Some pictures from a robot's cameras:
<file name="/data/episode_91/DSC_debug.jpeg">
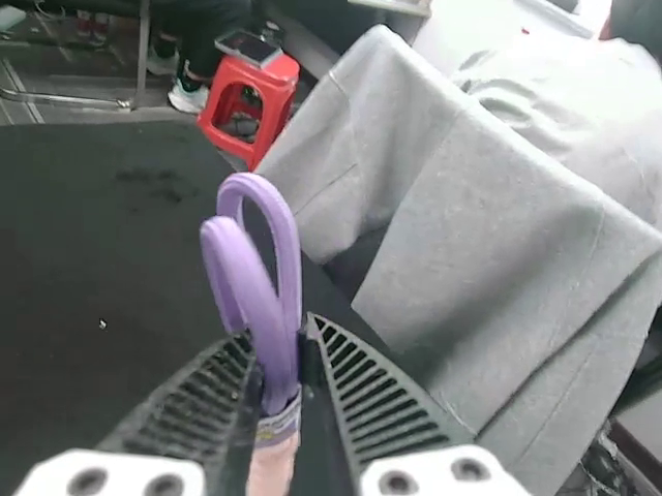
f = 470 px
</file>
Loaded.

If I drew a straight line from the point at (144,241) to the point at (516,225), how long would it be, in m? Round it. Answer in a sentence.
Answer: My estimate is 0.42 m.
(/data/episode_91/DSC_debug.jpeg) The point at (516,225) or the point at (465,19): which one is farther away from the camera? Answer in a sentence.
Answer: The more distant is the point at (465,19).
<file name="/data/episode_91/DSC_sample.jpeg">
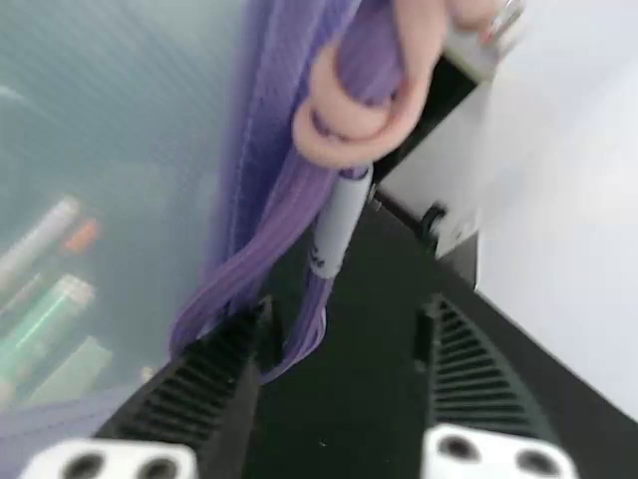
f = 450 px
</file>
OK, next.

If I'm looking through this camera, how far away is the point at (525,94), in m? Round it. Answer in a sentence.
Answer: I'd estimate 1.50 m.
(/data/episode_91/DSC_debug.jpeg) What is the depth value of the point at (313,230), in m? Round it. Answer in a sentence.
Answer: The camera is 0.72 m from the point at (313,230).
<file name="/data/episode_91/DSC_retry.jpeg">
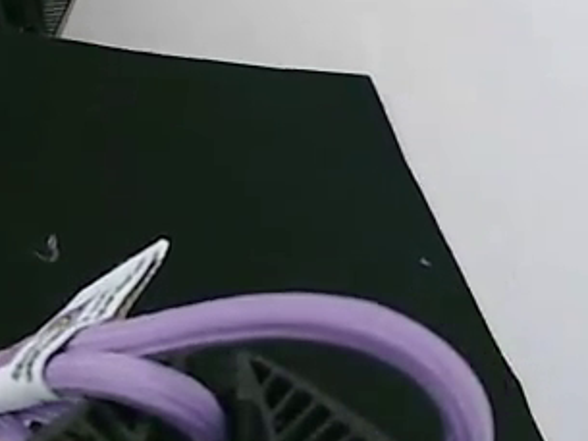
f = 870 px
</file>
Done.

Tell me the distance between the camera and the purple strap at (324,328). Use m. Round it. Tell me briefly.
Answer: Roughly 0.12 m.
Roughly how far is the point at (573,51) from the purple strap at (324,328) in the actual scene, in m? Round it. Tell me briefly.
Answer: Looks like 0.51 m.
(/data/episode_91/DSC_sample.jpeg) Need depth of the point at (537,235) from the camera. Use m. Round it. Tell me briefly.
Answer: 1.17 m.
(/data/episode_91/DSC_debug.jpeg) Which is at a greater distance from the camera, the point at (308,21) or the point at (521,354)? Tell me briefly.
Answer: the point at (308,21)
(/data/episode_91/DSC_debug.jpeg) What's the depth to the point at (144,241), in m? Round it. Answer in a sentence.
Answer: It's about 0.52 m away.
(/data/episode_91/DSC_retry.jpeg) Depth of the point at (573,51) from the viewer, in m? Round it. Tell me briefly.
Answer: About 0.58 m from the camera.
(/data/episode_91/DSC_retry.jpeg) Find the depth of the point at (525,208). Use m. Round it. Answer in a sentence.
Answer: I'd say 0.61 m.
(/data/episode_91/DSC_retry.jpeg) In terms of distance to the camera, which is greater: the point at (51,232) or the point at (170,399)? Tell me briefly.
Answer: The point at (51,232).
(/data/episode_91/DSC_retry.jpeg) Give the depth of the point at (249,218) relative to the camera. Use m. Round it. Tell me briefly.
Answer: Looks like 0.56 m.
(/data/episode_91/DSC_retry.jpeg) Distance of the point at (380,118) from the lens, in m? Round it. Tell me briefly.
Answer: Around 0.70 m.
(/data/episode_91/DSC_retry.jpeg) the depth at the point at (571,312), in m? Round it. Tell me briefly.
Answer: About 0.57 m.
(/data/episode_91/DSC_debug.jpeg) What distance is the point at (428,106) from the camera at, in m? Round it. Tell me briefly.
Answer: About 0.58 m.
